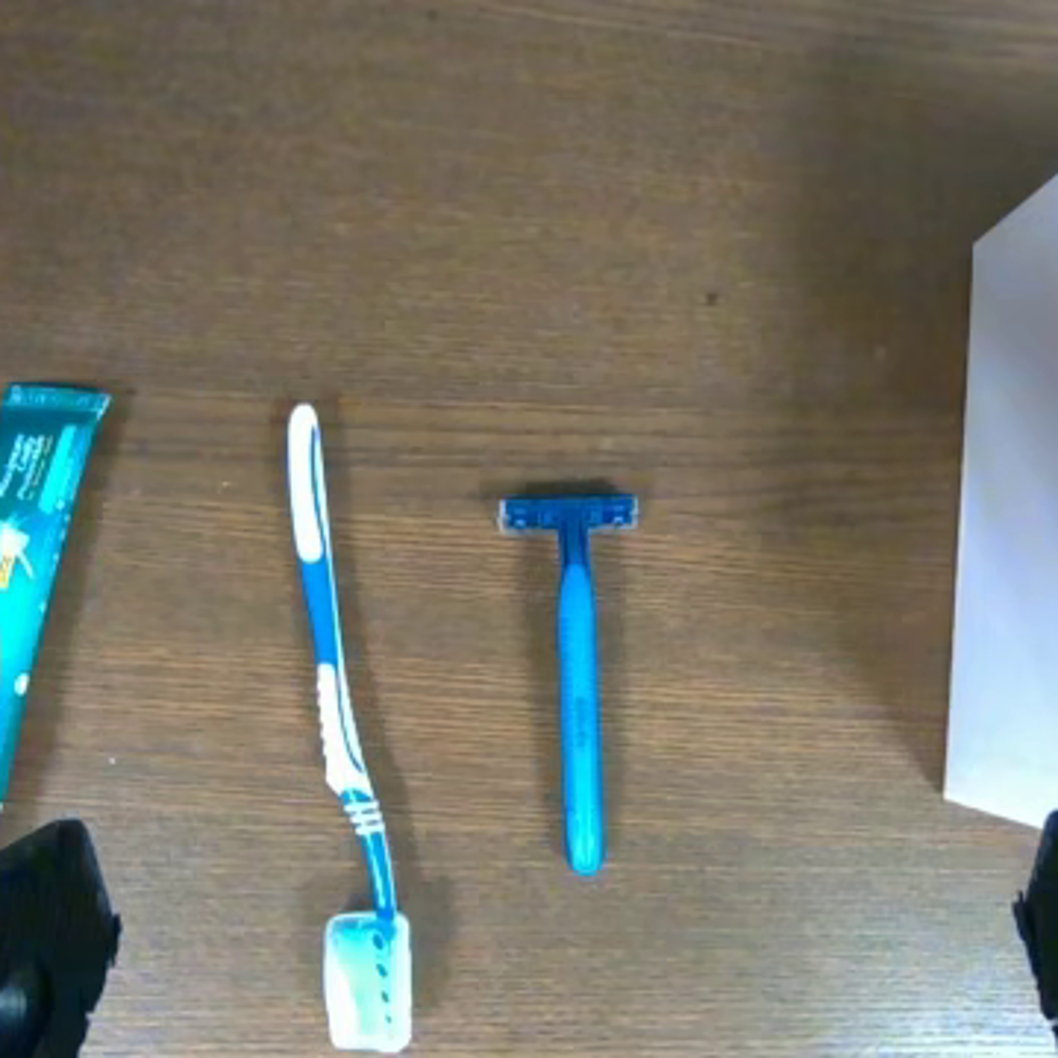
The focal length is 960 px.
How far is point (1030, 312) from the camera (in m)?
0.287
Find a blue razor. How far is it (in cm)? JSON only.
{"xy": [568, 515], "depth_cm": 29.5}
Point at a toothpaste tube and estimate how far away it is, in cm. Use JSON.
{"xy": [48, 412], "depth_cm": 28.6}
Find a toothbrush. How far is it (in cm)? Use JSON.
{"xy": [368, 936], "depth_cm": 27.2}
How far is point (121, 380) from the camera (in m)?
0.299
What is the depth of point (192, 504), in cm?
29.5
